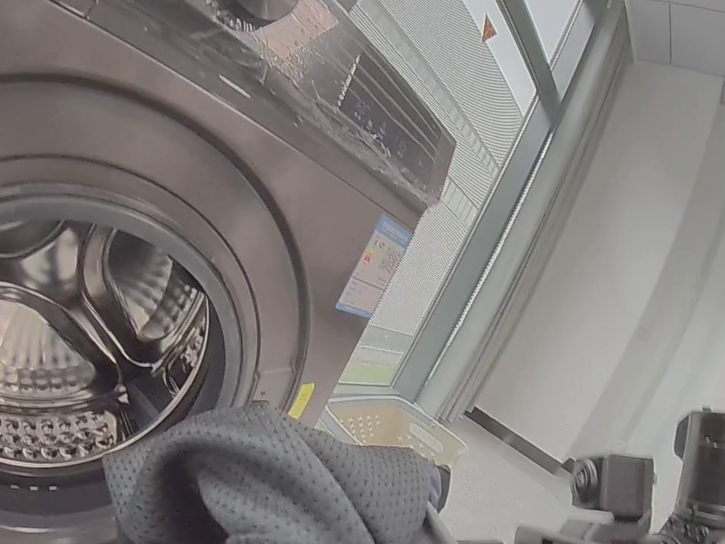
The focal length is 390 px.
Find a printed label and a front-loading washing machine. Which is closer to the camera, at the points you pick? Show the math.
Printed label: pixel (386, 247), depth ~ 43.5 cm
Front-loading washing machine: pixel (106, 182), depth ~ 22.6 cm
Compare the depths: 22.6 < 43.5
Closer: front-loading washing machine
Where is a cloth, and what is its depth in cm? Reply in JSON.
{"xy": [311, 524], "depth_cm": 6.1}
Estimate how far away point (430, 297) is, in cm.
217.4
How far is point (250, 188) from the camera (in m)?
0.298
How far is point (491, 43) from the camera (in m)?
1.575
